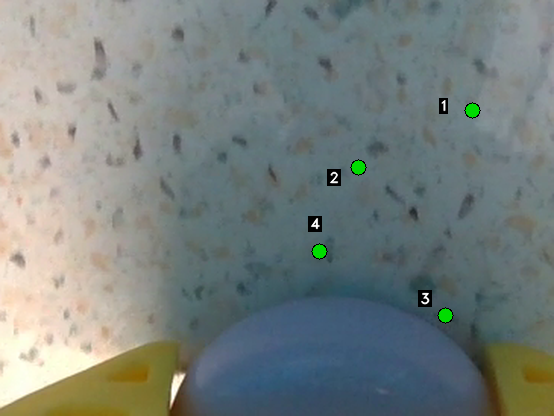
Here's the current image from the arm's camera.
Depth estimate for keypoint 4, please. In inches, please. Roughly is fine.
4 inches
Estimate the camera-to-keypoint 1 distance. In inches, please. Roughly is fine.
3 inches
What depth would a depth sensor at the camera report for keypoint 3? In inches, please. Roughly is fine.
4 inches
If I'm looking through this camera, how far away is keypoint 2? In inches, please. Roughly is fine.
3 inches
